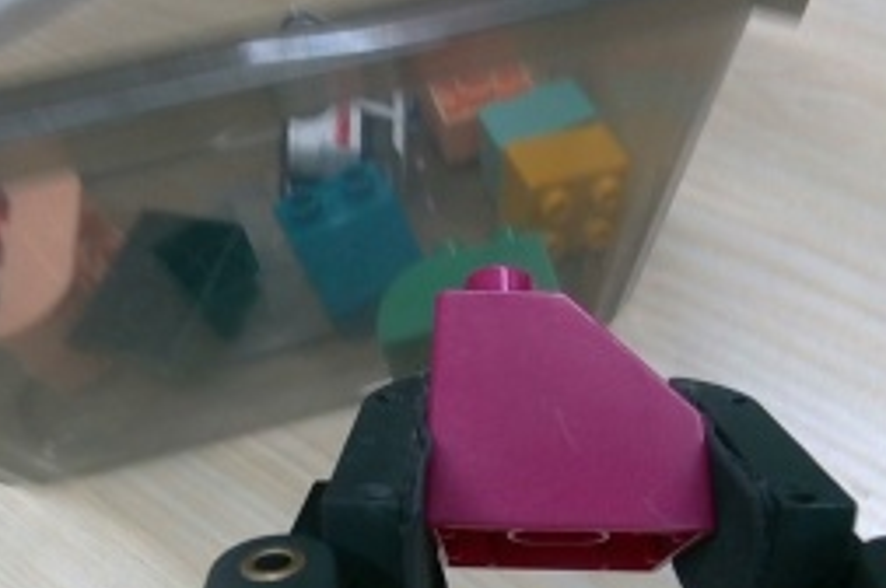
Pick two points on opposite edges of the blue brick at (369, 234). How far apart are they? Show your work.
Actual size ≈ 2.3 cm
Edges: (306, 268), (405, 215)
Size in the image = √((405 − 306)² + (268 − 215)²) = 112 px
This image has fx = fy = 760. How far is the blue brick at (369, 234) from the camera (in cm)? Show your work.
Distance from the camera = focal length × actual size / size in the image = 760 × 2.3 / 112 = 15.6 cm
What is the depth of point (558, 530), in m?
0.087
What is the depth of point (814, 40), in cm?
28.8
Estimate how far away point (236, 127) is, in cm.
10.2
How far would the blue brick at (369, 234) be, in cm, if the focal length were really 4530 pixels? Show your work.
Distance from the camera = focal length × actual size / size in the image = 4530 × 2.3 / 112 = 93.0 cm
